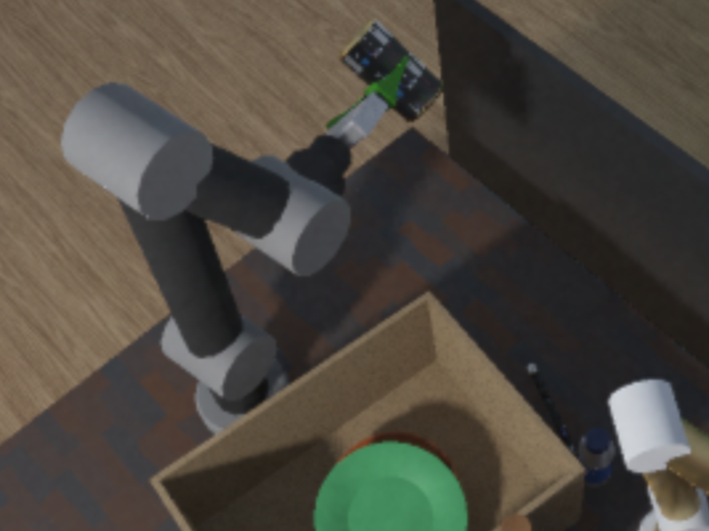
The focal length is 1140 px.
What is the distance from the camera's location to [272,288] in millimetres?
1655

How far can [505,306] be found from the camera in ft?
5.21

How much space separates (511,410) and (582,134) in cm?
40.5

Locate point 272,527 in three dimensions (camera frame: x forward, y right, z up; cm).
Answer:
(146.4, -10.4, -33.2)

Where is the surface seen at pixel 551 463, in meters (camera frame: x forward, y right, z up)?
(1.351, 0.235, -0.237)

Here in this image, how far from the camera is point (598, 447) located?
135.0cm

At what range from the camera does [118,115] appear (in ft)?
3.54

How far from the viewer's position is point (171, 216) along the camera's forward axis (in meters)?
1.12

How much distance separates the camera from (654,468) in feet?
3.45

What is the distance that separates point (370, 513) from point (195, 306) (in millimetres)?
340

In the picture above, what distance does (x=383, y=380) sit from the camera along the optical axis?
1.50m

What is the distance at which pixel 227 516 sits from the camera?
58.26 inches

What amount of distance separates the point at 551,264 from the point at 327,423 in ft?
1.30
